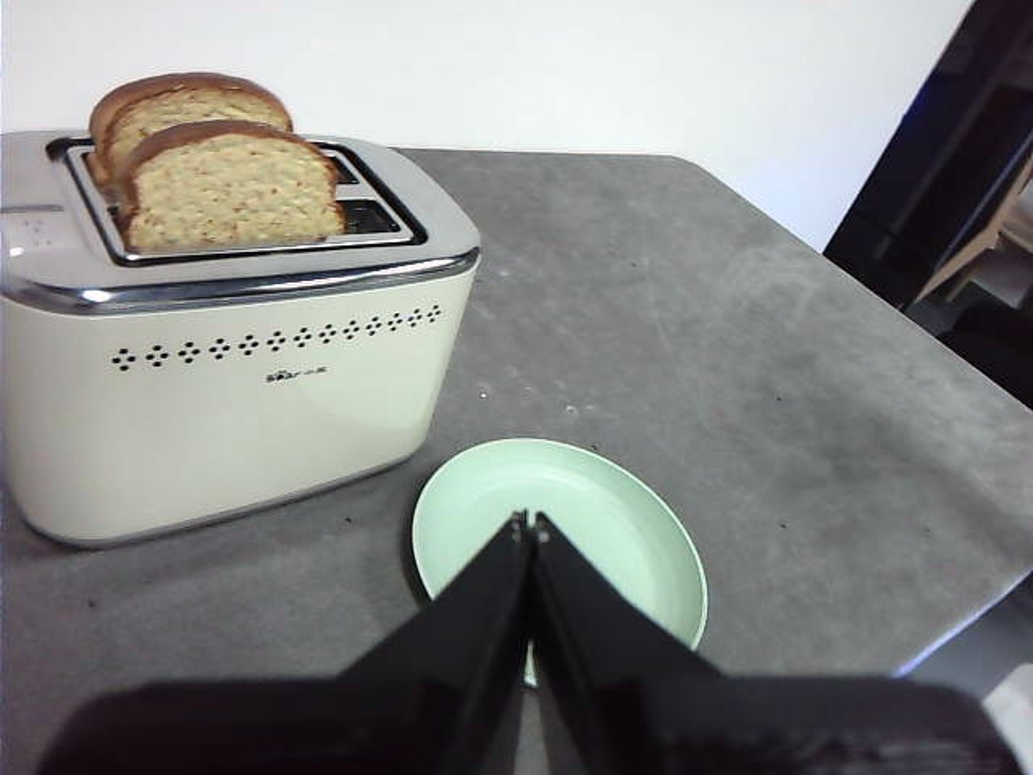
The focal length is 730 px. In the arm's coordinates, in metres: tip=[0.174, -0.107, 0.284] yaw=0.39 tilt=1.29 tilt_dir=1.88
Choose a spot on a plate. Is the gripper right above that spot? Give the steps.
Plate: at (606, 523)
Going straight down, the gripper lands: below the image
Offset right in the image ≈ 0.136 m
Offset up in the image ≈ 0.272 m
Image right, in the arm's axes = (cos(yaw), sin(yaw)) = (cos(0.39), sin(0.39)) = (0.925, 0.380)
Image up, in the arm's axes = (-sin(yaw), cos(yaw)) = (-0.380, 0.925)
Move = offset right × image right + offset up × image up = 0.136 × (0.925, 0.380) + 0.272 × (-0.380, 0.925) = (0.022, 0.303) m
Target = tip + move = (0.174, -0.107) + (0.022, 0.303) = (0.196, 0.196) m
Length of the move = √(0.022² + 0.303²) = 0.304 m
Lined up (within 0.02 m)? 0.304 ≥ 0.02, so no
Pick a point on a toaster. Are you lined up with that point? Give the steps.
Toaster: at (212, 389)
Going straight down, the gripper lands: below the image
Offset right in the image ≈ -0.117 m
Offset up in the image ≈ 0.197 m
Image right, in the arm's axes = (cos(yaw), sin(yaw)) = (cos(0.39), sin(0.39)) = (0.925, 0.380)
Image up, in the arm's axes = (-sin(yaw), cos(yaw)) = (-0.380, 0.925)
Move = offset right × image right + offset up × image up = -0.117 × (0.925, 0.380) + 0.197 × (-0.380, 0.925) = (-0.183, 0.138) m
Target = tip + move = (0.174, -0.107) + (-0.183, 0.138) = (-0.009, 0.031) m
Length of the move = √((-0.183)² + 0.138²) = 0.229 m
Lined up (within 0.02 m)? 0.229 ≥ 0.02, so no
